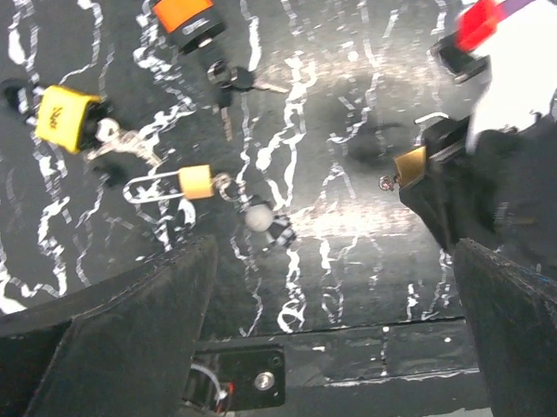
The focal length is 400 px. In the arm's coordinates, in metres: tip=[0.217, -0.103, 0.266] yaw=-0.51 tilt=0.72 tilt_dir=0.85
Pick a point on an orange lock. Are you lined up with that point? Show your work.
Orange lock: pixel (190, 13)
Spot straight below the gripper: (289, 171)
Error right in the picture ~ -0.082 m
Error up in the picture ~ 0.138 m
Picture right, in the arm's axes = (cos(yaw), sin(yaw)) = (cos(-0.51), sin(-0.51)) = (0.873, -0.488)
Picture up, in the arm's axes = (-sin(yaw), cos(yaw)) = (0.488, 0.873)
Move = error right * picture right + error up * picture up = -0.082 * (0.873, -0.488) + 0.138 * (0.488, 0.873) = (-0.004, 0.160) m
New position = tip + move = (0.217, -0.103) + (-0.004, 0.160) = (0.213, 0.057) m
Length of the move = sqrt((-0.004)**2 + 0.160**2) = 0.160 m
Lined up (within 0.02 m)? 0.160 >= 0.02, so no
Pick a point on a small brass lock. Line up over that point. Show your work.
Small brass lock: pixel (185, 183)
Spot straight below the gripper: (289, 171)
Error right in the picture ~ -0.095 m
Error up in the picture ~ -0.008 m
Picture right, in the arm's axes = (cos(yaw), sin(yaw)) = (cos(-0.51), sin(-0.51)) = (0.873, -0.488)
Picture up, in the arm's axes = (-sin(yaw), cos(yaw)) = (0.488, 0.873)
Move = error right * picture right + error up * picture up = -0.095 * (0.873, -0.488) + (-0.008) * (0.488, 0.873) = (-0.087, 0.039) m
New position = tip + move = (0.217, -0.103) + (-0.087, 0.039) = (0.130, -0.064) m
Length of the move = sqrt((-0.087)**2 + 0.039**2) = 0.095 m
Lined up before the move (within 0.02 m)? 0.095 >= 0.02, so no
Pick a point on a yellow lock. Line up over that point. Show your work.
Yellow lock: pixel (67, 118)
Spot straight below the gripper: (289, 171)
Error right in the picture ~ -0.182 m
Error up in the picture ~ 0.051 m
Picture right, in the arm's axes = (cos(yaw), sin(yaw)) = (cos(-0.51), sin(-0.51)) = (0.873, -0.488)
Picture up, in the arm's axes = (-sin(yaw), cos(yaw)) = (0.488, 0.873)
Move = error right * picture right + error up * picture up = -0.182 * (0.873, -0.488) + 0.051 * (0.488, 0.873) = (-0.134, 0.133) m
New position = tip + move = (0.217, -0.103) + (-0.134, 0.133) = (0.083, 0.030) m
Length of the move = sqrt((-0.134)**2 + 0.133**2) = 0.189 m
Lined up before the move (within 0.02 m)? 0.189 >= 0.02, so no
